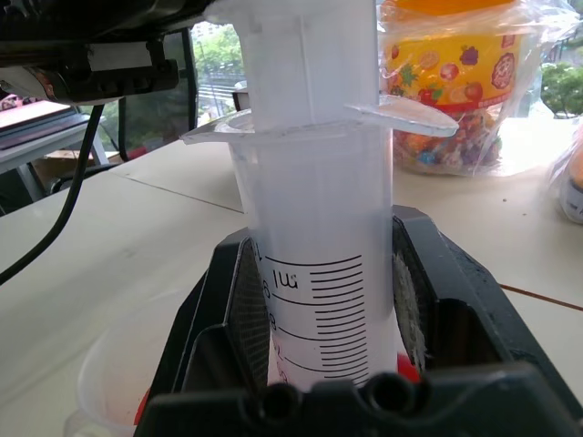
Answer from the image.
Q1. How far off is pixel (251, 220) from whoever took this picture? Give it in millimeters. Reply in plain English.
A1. It's 83 millimeters away.

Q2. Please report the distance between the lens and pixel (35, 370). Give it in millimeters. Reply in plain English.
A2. It's roughly 246 millimeters from the lens.

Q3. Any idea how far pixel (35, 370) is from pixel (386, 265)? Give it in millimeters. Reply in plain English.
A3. Around 273 millimeters, point to point.

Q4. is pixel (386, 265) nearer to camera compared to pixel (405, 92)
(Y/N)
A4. Y.

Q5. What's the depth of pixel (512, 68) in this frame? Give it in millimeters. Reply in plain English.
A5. Around 347 millimeters.

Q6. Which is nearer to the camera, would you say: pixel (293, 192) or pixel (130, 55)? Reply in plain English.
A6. Pixel (293, 192) is closer.

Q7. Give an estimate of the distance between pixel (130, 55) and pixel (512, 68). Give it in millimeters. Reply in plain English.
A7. My estimate is 370 millimeters.

